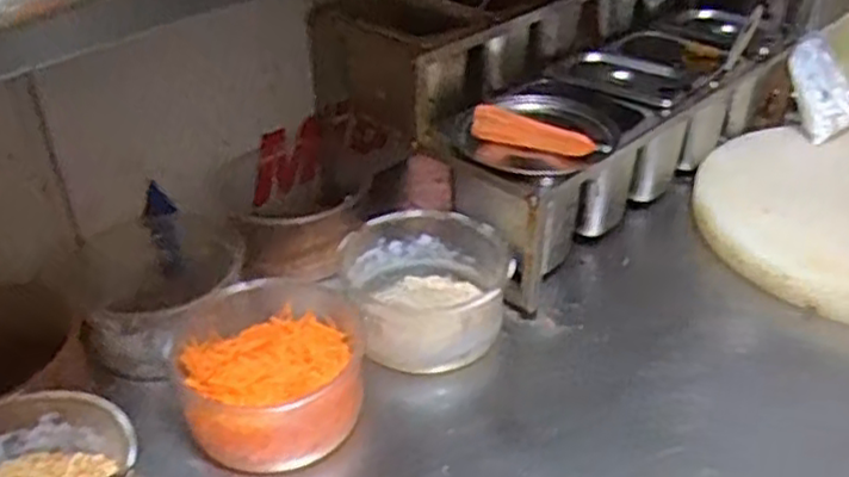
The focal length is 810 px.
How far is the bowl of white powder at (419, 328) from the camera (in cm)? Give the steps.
Edge pixels: (339, 269), (515, 269)
Real span ≈ 18.8 cm
Span in the image = 515 - 339 = 176 px
Depth = focal length × real span / span in the image = 810 × 18.8 / 176 = 86.5 cm
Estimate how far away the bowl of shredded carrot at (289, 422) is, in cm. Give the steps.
Edge pixels: (265, 279), (265, 474)
Real span ≈ 18.3 cm
Span in the image = 474 - 279 = 195 px
Depth = focal length × real span / span in the image = 810 × 18.3 / 195 = 76.0 cm
